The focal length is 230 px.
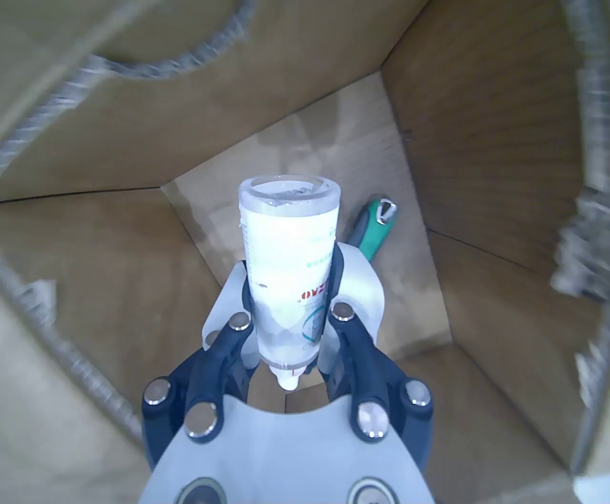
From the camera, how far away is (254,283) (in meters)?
0.101

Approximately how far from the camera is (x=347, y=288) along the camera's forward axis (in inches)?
3.82

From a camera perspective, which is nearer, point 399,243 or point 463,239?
point 463,239

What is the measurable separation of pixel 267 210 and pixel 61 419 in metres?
0.134

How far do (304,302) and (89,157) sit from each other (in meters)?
0.131

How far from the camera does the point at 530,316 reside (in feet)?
0.447

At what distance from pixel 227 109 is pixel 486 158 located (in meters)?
0.150

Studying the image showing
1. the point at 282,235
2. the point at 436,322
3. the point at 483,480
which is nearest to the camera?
the point at 282,235

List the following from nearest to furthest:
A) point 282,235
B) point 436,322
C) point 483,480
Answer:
1. point 282,235
2. point 483,480
3. point 436,322

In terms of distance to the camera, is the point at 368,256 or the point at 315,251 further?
the point at 368,256

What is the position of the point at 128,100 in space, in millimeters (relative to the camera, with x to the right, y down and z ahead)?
(-70, -59, 88)

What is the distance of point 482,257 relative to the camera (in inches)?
6.41

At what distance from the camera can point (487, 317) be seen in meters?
0.185

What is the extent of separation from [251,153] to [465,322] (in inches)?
10.44

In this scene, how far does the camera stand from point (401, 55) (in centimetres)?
15.1

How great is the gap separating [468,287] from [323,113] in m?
0.198

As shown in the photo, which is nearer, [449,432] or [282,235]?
[282,235]

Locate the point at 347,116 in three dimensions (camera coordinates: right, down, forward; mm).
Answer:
(40, -115, 200)

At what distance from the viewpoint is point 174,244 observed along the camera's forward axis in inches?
8.25

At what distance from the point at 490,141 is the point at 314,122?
13.6 centimetres

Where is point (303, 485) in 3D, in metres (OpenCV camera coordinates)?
(0.000, 0.050, 0.046)

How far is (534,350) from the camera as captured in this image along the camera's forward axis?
0.142 metres

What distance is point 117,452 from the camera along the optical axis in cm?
10.8
